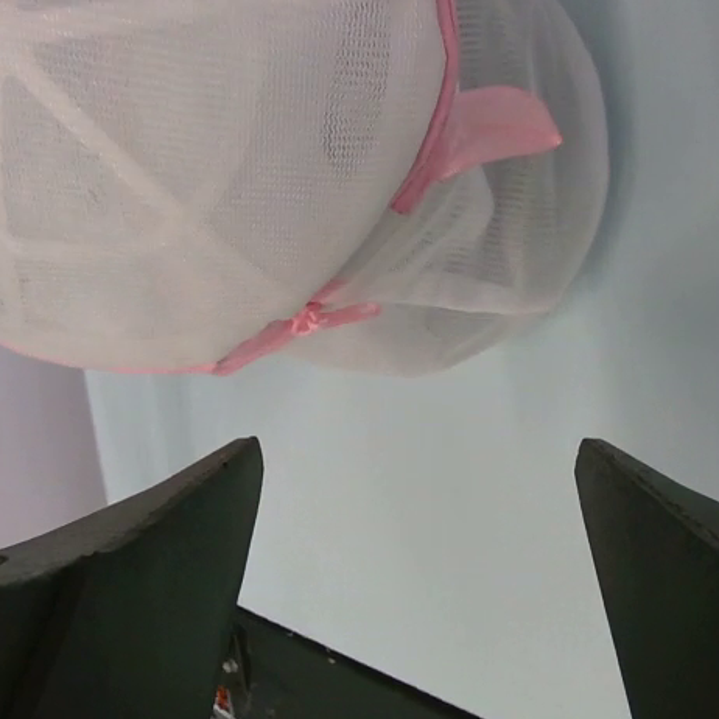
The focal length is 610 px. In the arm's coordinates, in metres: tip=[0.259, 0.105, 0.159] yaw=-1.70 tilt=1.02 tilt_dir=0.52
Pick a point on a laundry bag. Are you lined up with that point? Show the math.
Laundry bag: pixel (170, 185)
Where the gripper would land, going straight down: (665, 381)
Error right in the picture ~ -0.029 m
Error up in the picture ~ 0.061 m
Picture right, in the arm's axes = (cos(yaw), sin(yaw)) = (cos(-1.70), sin(-1.70)) = (-0.129, -0.992)
Picture up, in the arm's axes = (-sin(yaw), cos(yaw)) = (0.992, -0.129)
Move = error right * picture right + error up * picture up = -0.029 * (-0.129, -0.992) + 0.061 * (0.992, -0.129) = (0.064, 0.021) m
Target = tip + move = (0.259, 0.105) + (0.064, 0.021) = (0.323, 0.126) m
Distance to move = sqrt(0.064**2 + 0.021**2) = 0.067 m
Lined up (within 0.02 m)? 0.067 >= 0.02, so no
